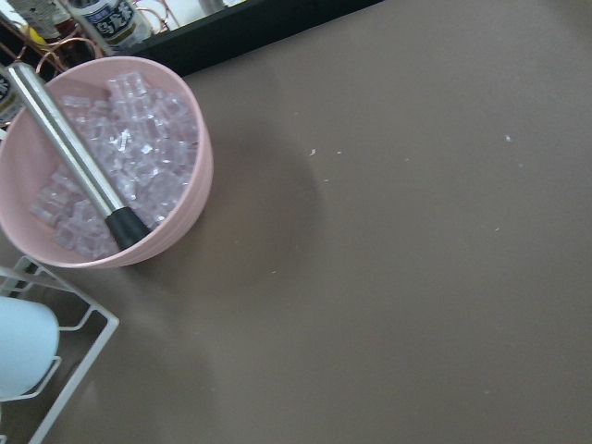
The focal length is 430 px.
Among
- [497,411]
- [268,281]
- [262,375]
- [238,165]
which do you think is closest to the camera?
[497,411]

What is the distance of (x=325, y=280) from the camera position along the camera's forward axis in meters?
0.39

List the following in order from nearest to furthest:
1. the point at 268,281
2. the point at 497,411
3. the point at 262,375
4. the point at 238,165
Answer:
the point at 497,411, the point at 262,375, the point at 268,281, the point at 238,165

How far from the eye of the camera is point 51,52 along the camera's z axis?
0.54m

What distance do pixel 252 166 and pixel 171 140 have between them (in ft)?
0.28

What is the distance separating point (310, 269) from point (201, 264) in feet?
0.35

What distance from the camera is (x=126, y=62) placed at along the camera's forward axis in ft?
1.29

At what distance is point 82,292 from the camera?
0.43 meters

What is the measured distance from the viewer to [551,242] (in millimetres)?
363

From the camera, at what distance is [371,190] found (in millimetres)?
409

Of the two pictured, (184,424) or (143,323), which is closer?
(184,424)

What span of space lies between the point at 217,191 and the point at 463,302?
0.26m

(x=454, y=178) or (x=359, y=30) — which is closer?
(x=454, y=178)

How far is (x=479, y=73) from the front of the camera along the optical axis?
1.393ft

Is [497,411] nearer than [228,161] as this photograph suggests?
Yes

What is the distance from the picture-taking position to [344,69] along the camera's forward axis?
45.7 centimetres

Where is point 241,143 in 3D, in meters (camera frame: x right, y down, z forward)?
(-0.057, -0.085, 0.453)

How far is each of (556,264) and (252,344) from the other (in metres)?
0.27

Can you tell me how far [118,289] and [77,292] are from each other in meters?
0.04

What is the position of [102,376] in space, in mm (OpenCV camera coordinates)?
(-183, 143, 405)

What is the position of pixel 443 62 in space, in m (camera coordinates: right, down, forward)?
(0.149, -0.164, 0.436)

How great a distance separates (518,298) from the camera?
355mm

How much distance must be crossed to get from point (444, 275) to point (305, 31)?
0.31 metres
